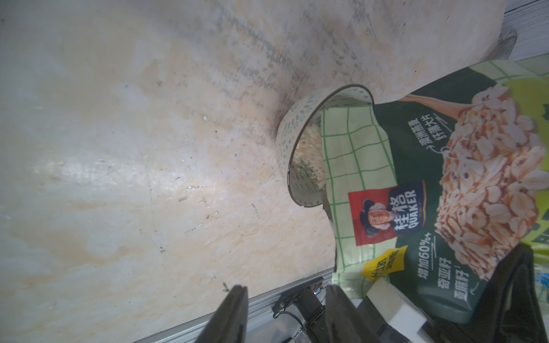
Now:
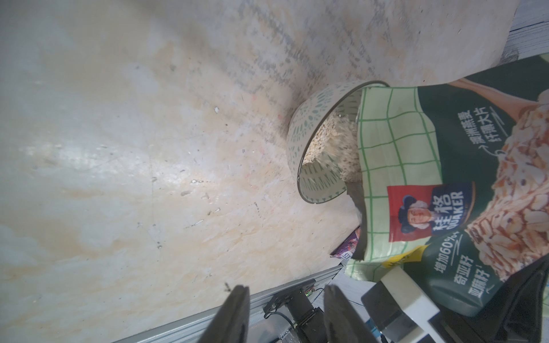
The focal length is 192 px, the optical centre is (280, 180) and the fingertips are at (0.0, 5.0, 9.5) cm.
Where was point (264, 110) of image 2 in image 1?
[252, 114]
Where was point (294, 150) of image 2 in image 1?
[282, 155]
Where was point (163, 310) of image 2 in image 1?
[172, 312]
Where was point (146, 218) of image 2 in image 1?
[148, 225]
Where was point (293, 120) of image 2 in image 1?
[280, 124]
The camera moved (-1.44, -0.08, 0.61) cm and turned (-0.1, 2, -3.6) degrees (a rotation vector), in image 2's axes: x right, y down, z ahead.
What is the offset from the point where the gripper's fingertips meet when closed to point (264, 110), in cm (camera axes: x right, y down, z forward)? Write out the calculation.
In image 1: (252, 114)
Lens distortion: small
With the camera's turn undone = (252, 114) rotated by (0.1, -2, 3.6) degrees = (249, 111)
Parallax in x = 249 - 264 = -15 px
Pixels from centre = 249 - 280 = -31 px
Depth = (focal length · move right - pixels from centre · move ahead) / parallax = (192 · (-1.44) - (-31) · 0.61) / (-15) = (-276.48 - (-18.91)) / (-15) = -257.57 / (-15) = 17.2 cm
Right of the camera ≈ -1.4 cm
Down from the camera ≈ -5.9 cm
Offset = (right, down, depth) - fingertips = (-1.4, -5.9, 17.2) - (0.0, 5.0, 9.5) = (-1.4, -10.9, 7.7) cm
Is that point where the fingertips would close? no
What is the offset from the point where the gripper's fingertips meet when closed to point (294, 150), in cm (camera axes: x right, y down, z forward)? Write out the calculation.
In image 1: (282, 155)
Lens distortion: small
With the camera's turn undone = (282, 155) rotated by (0.1, -2, 3.6) degrees = (277, 155)
Parallax in x = 277 - 294 = -17 px
Pixels from centre = 277 - 280 = -3 px
Depth = (focal length · move right - pixels from centre · move ahead) / parallax = (192 · (-1.44) - (-3) · 0.61) / (-17) = (-276.48 - (-1.83)) / (-17) = -274.65 / (-17) = 16.2 cm
Right of the camera = (x - centre x) · depth / focal length = (294 - 280) · 16.2 / 192 = 1.2 cm
Down from the camera = (y - centre y) · depth / focal length = (150 - 180) · 16.2 / 192 = -2.5 cm
Offset = (right, down, depth) - fingertips = (1.2, -2.5, 16.2) - (0.0, 5.0, 9.5) = (1.2, -7.5, 6.7) cm
Is that point where the fingertips would close? no
